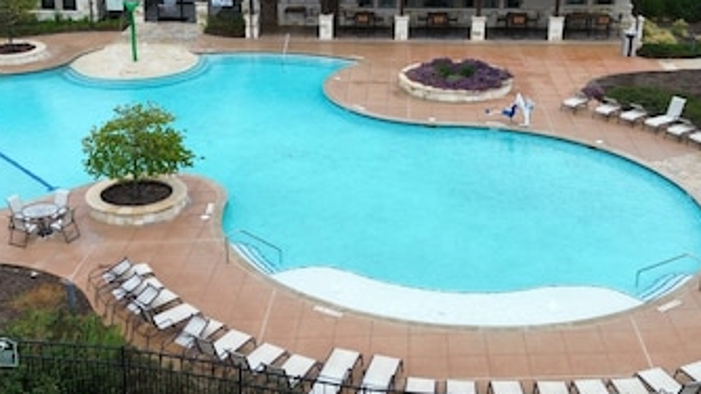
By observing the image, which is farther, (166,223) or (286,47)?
(286,47)

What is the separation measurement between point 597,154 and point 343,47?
41.1 ft

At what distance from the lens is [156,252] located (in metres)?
20.1

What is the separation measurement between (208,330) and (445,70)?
16.4 meters

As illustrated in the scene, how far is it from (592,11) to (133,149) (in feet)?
73.1

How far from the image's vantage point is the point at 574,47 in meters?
35.4

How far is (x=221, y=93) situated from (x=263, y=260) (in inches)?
491

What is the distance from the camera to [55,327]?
52.9ft

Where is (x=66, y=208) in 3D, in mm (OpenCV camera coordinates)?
(-6391, 256, 21046)

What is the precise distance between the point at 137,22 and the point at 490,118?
57.8ft

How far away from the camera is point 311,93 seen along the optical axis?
31.2m

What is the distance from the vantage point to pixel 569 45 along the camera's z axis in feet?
117

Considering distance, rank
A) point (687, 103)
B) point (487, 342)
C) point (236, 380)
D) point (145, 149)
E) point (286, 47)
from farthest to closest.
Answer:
point (286, 47) > point (687, 103) > point (145, 149) > point (487, 342) > point (236, 380)

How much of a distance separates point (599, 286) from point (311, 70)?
16625mm

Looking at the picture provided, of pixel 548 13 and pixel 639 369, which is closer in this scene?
pixel 639 369

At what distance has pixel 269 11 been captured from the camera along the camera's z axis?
38187 millimetres

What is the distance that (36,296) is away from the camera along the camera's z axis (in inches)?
707

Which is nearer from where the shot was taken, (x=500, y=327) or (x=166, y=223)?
(x=500, y=327)

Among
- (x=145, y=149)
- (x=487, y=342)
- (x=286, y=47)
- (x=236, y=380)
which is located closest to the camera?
(x=236, y=380)

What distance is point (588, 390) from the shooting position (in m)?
15.2

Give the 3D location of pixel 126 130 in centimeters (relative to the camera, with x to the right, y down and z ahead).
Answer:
(-515, -153, 2155)

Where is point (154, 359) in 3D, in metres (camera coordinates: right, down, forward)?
(-3.33, 2.75, 16.01)

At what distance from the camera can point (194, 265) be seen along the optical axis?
64.1 feet
